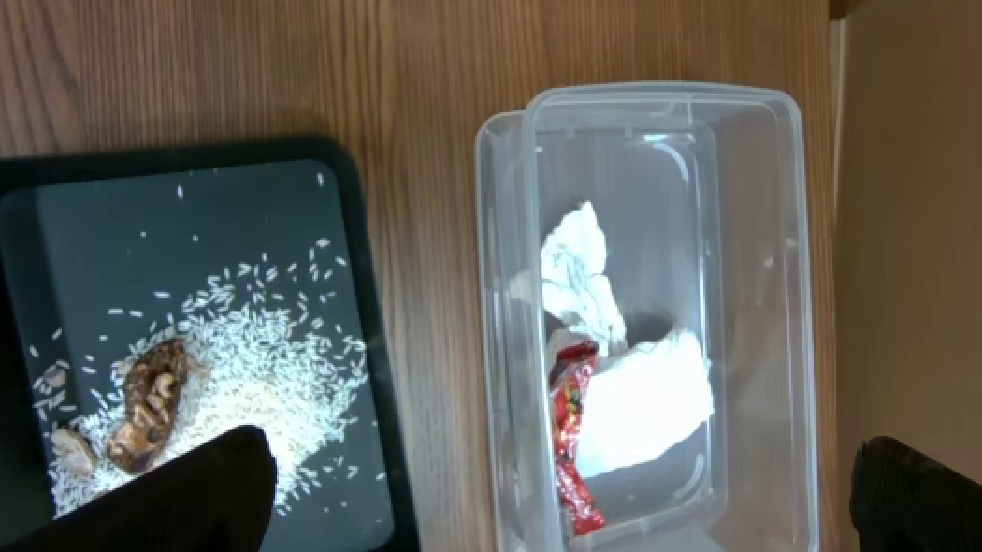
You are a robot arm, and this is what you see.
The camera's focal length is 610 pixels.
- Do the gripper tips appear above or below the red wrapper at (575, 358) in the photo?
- below
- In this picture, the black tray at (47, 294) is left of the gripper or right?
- left
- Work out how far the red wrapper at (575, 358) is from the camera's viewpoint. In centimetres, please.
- about 38.0 cm
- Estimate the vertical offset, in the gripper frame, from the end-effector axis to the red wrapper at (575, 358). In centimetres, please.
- 15.7 cm down
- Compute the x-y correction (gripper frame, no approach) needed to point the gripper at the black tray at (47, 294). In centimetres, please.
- 27.1 cm left / 8.8 cm down
